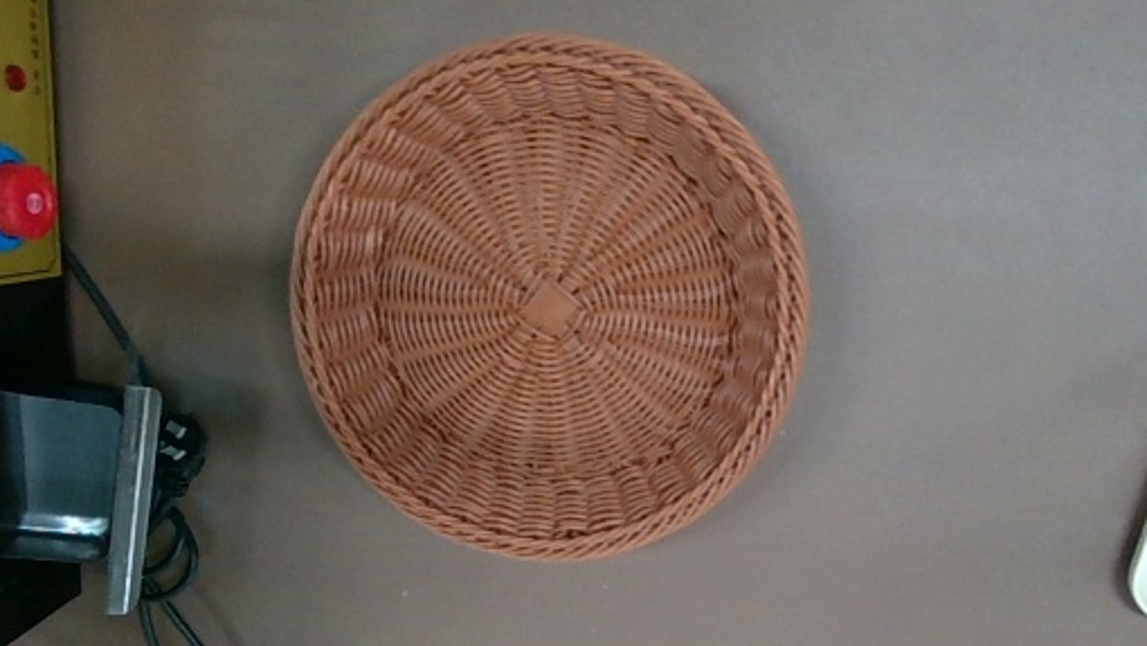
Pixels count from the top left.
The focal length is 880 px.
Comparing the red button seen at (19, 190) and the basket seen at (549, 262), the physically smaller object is the red button.
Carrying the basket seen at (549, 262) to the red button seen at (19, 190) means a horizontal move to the left in the frame.
